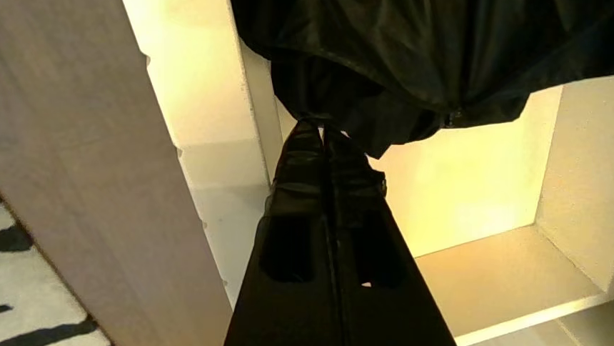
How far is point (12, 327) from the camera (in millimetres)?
626

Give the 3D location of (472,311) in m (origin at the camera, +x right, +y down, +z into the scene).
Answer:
(0.109, 0.091, 0.312)

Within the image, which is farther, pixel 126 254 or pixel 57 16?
pixel 126 254

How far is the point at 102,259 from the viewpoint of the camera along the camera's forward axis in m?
0.617

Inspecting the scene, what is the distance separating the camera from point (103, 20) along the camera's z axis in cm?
45.4

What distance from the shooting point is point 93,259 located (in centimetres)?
61.2

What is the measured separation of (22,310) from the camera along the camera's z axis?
24.27 inches

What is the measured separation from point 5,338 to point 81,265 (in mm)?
169

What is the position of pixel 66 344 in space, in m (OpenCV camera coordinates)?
(-0.366, 0.261, 0.676)

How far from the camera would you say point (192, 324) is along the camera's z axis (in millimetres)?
739

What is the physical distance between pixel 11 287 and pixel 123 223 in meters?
0.177

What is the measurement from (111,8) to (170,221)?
0.287 meters

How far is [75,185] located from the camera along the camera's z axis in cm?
54.4

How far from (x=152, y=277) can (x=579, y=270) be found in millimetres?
538

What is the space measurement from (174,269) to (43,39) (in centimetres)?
36.1

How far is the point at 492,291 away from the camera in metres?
0.312

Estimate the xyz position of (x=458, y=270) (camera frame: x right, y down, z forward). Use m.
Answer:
(0.104, 0.067, 0.326)

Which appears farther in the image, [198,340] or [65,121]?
[198,340]

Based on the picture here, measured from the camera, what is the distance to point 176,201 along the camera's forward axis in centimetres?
60.4

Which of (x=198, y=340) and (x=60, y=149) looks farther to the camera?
(x=198, y=340)

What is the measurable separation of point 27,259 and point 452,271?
1.743ft
